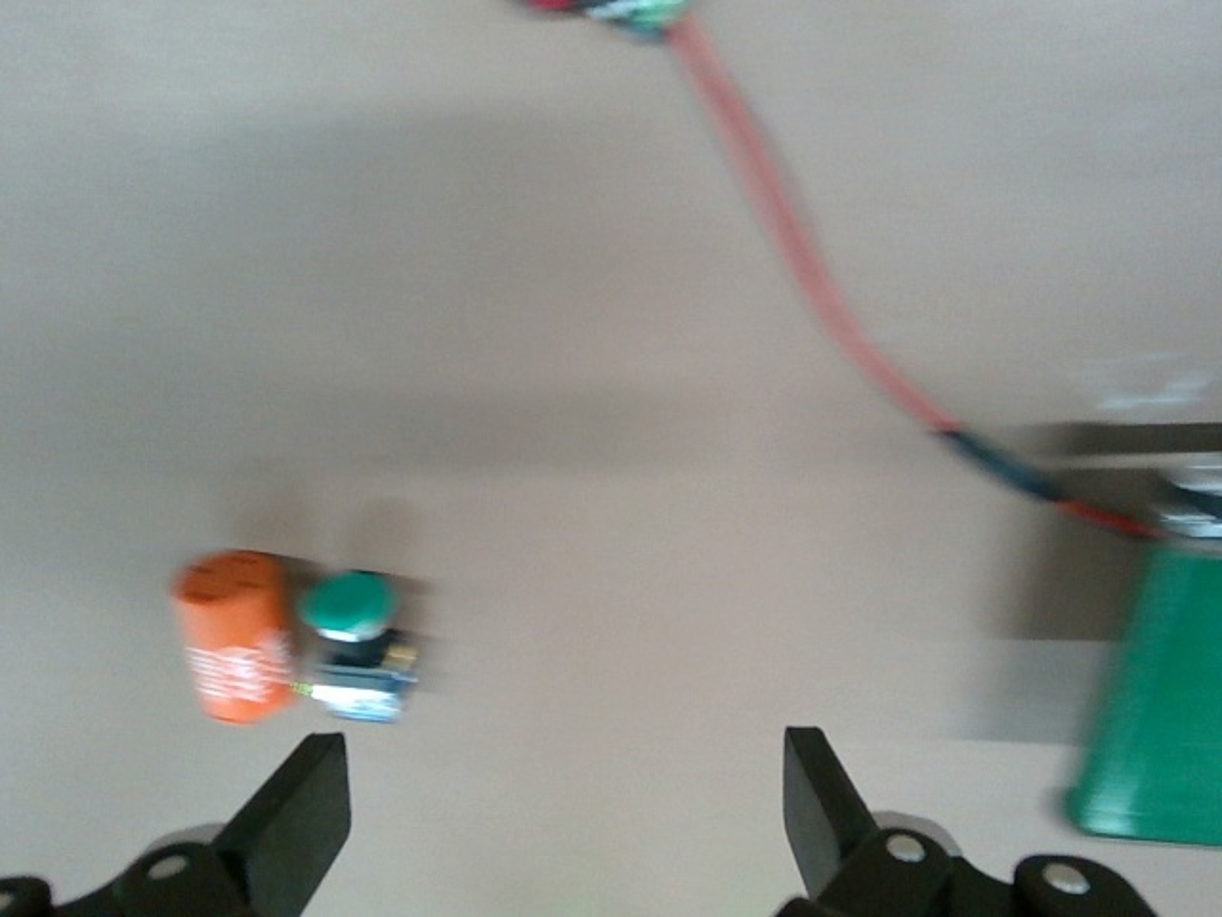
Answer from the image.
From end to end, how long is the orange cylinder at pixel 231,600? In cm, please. Roughly 9 centimeters
